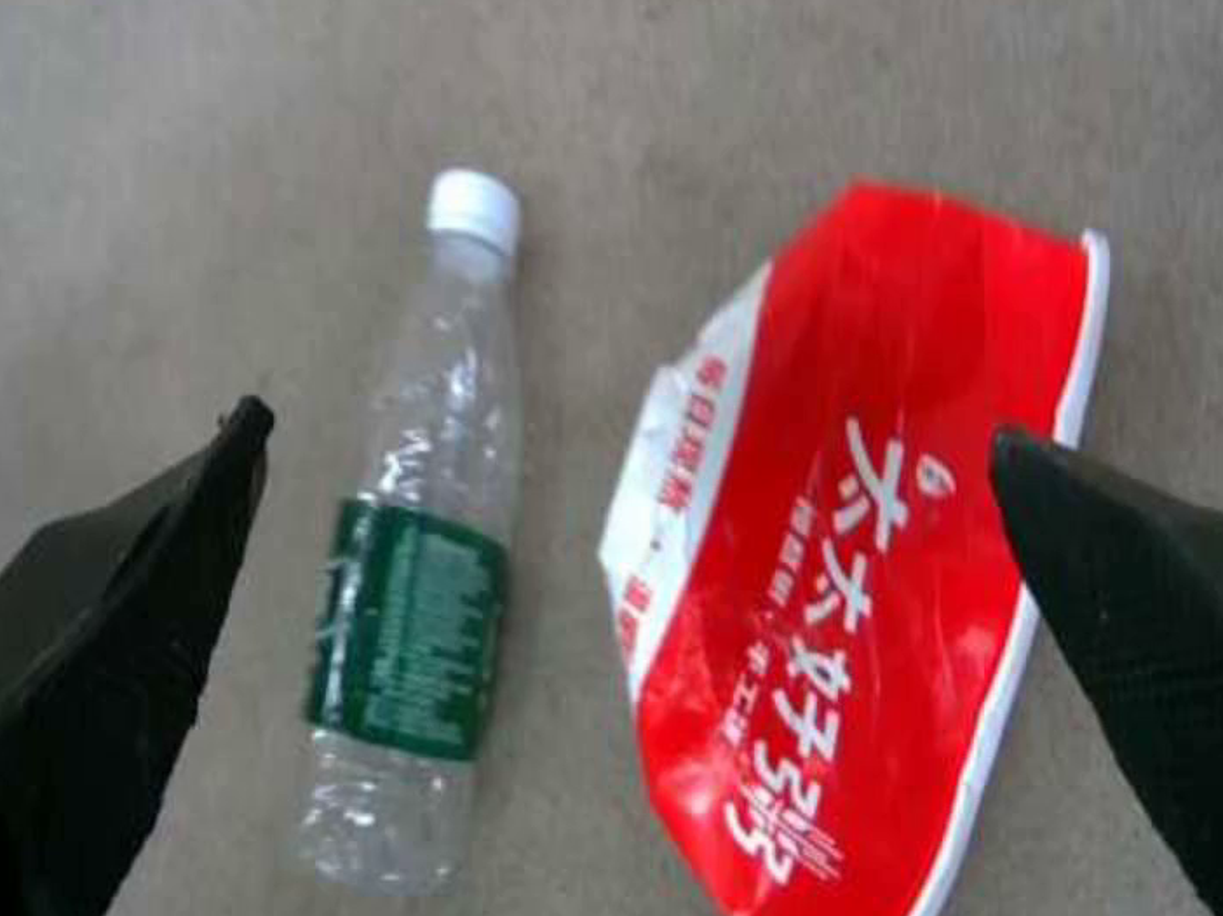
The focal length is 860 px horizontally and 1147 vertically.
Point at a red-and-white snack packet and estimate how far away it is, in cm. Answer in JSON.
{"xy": [845, 585], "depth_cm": 20.8}
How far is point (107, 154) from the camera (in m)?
0.41
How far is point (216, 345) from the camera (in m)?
0.36
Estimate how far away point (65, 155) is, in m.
0.43
